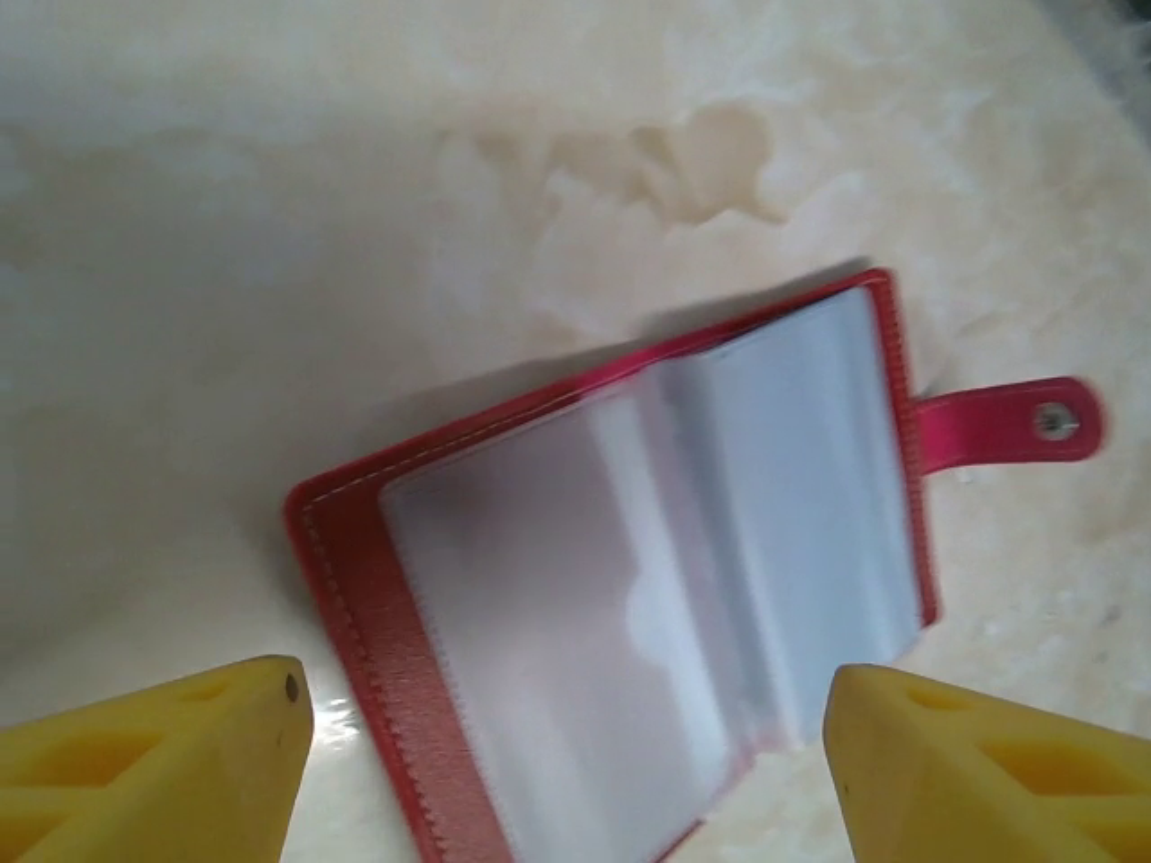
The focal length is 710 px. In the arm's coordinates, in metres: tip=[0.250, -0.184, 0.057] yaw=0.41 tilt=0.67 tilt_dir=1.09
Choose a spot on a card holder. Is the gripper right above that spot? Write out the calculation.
Card holder: pixel (630, 576)
Where the gripper would land: (463, 623)
Offset right in the image: about 0.038 m
Offset up in the image: about 0.002 m
Image right, in the arm's axes = (cos(yaw), sin(yaw)) = (cos(0.41), sin(0.41)) = (0.917, 0.399)
Image up, in the arm's axes = (-sin(yaw), cos(yaw)) = (-0.399, 0.917)
Move = offset right * image right + offset up * image up = 0.038 * (0.917, 0.399) + 0.002 * (-0.399, 0.917) = (0.034, 0.017) m
Goal = tip + move = (0.250, -0.184) + (0.034, 0.017) = (0.284, -0.167) m
Distance to move = sqrt(0.034^2 + 0.017^2) = 0.038 m
Lined up (within 0.02 m)? 0.038 >= 0.02, so no
